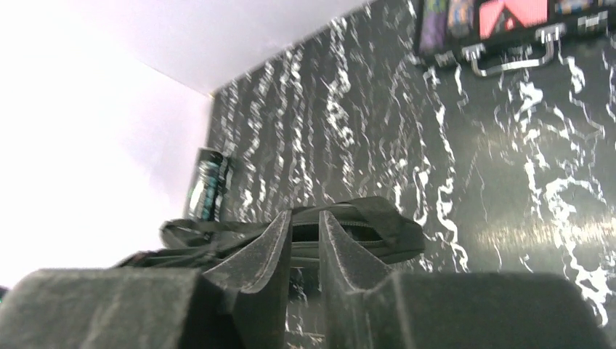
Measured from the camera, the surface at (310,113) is 73 centimeters away.
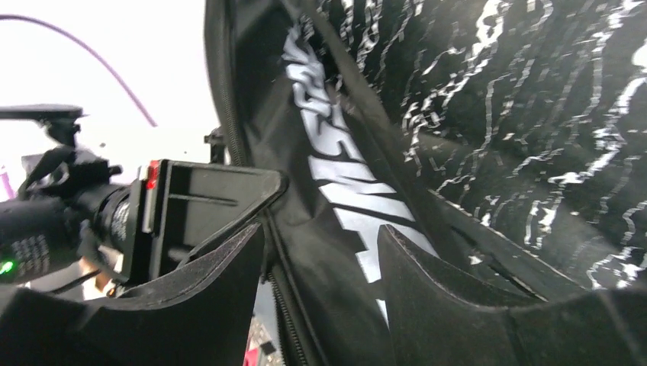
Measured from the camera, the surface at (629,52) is 24 centimeters away.
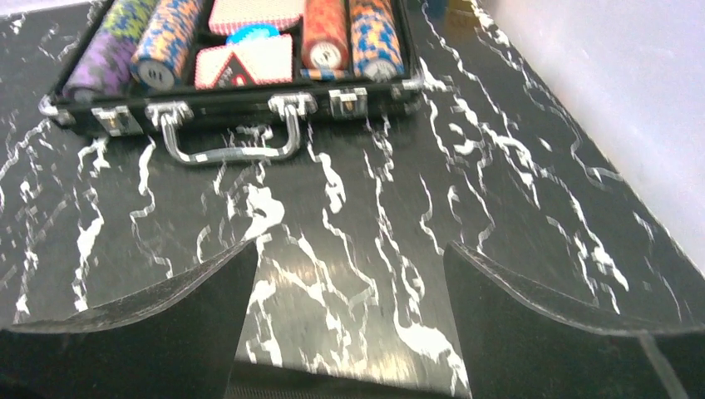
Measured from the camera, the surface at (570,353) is 6 centimeters away.
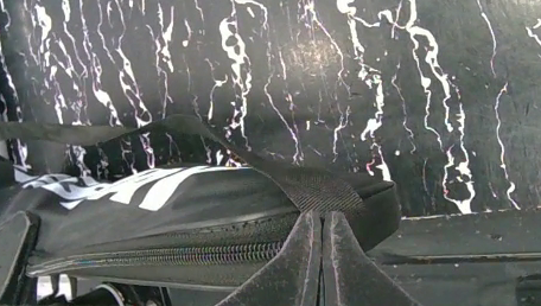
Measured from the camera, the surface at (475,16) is 34 centimeters away.
